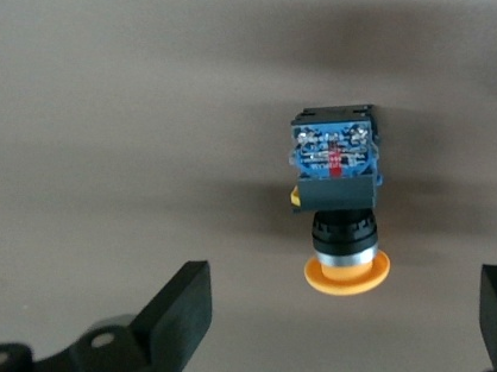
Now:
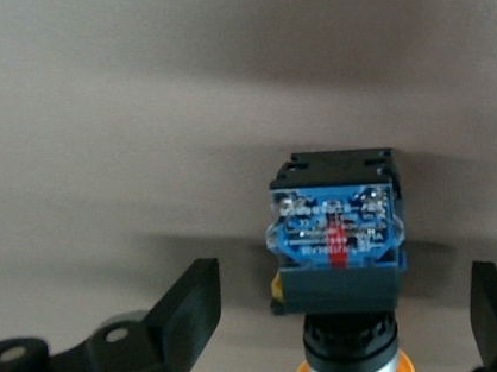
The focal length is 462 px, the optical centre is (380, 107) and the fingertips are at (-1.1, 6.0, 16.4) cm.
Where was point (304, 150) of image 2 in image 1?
[313, 106]
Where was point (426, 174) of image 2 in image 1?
[397, 125]
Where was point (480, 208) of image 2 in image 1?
[435, 152]
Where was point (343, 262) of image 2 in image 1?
[339, 174]
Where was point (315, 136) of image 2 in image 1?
[320, 97]
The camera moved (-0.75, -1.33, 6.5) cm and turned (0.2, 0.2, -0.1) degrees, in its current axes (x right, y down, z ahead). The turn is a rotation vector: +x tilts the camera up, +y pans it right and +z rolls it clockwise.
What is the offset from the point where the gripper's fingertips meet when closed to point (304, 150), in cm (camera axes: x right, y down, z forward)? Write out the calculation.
Match in image 1: (313, 106)
Lens distortion: small
Without the rotation = (313, 106) rotated by (-0.2, -0.2, 0.1) degrees = (311, 107)
Disparity in y = 107 - 150 = -43 px
Pixels from centre = 107 - 107 = 0 px
Depth = (focal length · move down - pixels from centre · move ahead) / disparity = (462 · (-1.33) - 0 · 6.5) / (-43) = (-614.46 - 0) / (-43) = -614.46 / (-43) = 14.3 cm
Right of the camera = (x - centre x) · depth / focal length = (304 - 380) · 14.3 / 462 = -2.4 cm
Down from the camera = (y - centre y) · depth / focal length = (150 - 107) · 14.3 / 462 = 1.3 cm
Offset = (right, down, depth) - fingertips = (-2.4, 1.3, 14.3) - (-1.1, 6.0, 16.4) = (-1.3, -4.7, -2.1) cm
Between the fingers? no
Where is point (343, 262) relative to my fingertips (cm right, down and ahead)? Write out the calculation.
Match in image 1: (339, 174)
Lens distortion: small
Without the rotation = (339, 174) rotated by (-0.2, -0.2, 0.1) degrees = (337, 176)
Disparity in y = 176 - 262 = -86 px
Pixels from centre = 176 - 107 = 69 px
Depth = (focal length · move down - pixels from centre · move ahead) / disparity = (462 · (-1.33) - 69 · 6.5) / (-86) = (-614.46 - 448.5) / (-86) = -1062.96 / (-86) = 12.4 cm
Right of the camera = (x - centre x) · depth / focal length = (343 - 380) · 12.4 / 462 = -1.0 cm
Down from the camera = (y - centre y) · depth / focal length = (262 - 107) · 12.4 / 462 = 4.2 cm
Offset = (right, down, depth) - fingertips = (-1.0, 4.2, 12.4) - (-1.1, 6.0, 16.4) = (0.1, -1.8, -4.0) cm
Between the fingers? no
